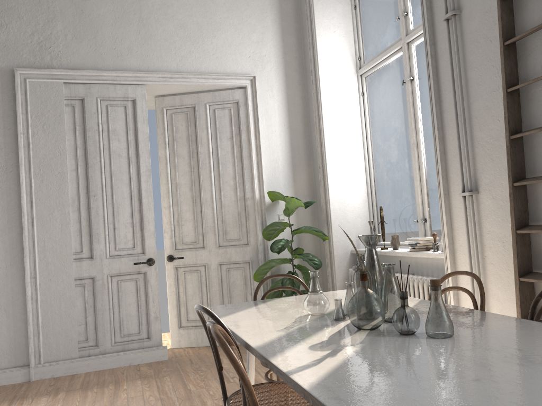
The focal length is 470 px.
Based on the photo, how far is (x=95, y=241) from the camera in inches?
181

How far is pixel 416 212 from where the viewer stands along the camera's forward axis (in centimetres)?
439

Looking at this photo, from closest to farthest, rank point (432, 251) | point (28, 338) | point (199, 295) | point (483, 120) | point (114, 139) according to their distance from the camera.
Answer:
1. point (483, 120)
2. point (432, 251)
3. point (28, 338)
4. point (114, 139)
5. point (199, 295)

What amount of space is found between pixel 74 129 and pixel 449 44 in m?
3.50

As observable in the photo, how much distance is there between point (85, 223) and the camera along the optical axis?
4.61 meters

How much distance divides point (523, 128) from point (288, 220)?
2.96m

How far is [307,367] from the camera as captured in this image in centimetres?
149

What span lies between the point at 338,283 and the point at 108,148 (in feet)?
8.98

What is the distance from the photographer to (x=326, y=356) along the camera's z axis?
1602 mm

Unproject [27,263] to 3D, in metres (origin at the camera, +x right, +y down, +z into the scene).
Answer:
(-2.27, 0.53, 4.37)

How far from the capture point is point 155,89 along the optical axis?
507cm

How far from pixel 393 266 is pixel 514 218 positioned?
933mm

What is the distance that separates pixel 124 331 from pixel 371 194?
2932mm

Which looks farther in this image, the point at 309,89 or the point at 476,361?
the point at 309,89

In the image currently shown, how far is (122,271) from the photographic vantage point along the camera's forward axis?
4671 mm

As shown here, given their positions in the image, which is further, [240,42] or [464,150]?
[240,42]

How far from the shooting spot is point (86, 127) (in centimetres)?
465

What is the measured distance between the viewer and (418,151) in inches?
169

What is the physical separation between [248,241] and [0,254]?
2.39 metres

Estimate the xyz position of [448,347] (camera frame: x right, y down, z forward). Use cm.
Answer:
(61, 48, 161)

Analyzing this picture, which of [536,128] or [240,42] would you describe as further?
[240,42]

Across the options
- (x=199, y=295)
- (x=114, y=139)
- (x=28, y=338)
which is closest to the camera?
(x=28, y=338)

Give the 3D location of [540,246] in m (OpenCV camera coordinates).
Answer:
(1.45, 0.21, 2.52)
